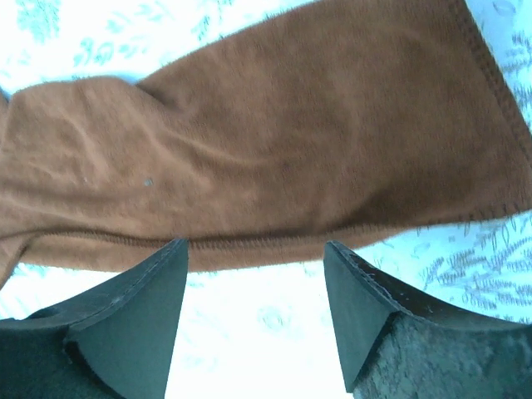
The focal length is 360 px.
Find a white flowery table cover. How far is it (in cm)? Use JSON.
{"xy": [516, 268], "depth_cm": 18.5}
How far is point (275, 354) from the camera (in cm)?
26.1
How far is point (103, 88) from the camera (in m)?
0.254
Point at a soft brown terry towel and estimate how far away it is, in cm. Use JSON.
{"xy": [332, 128], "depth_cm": 21.1}
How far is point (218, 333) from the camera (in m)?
0.280
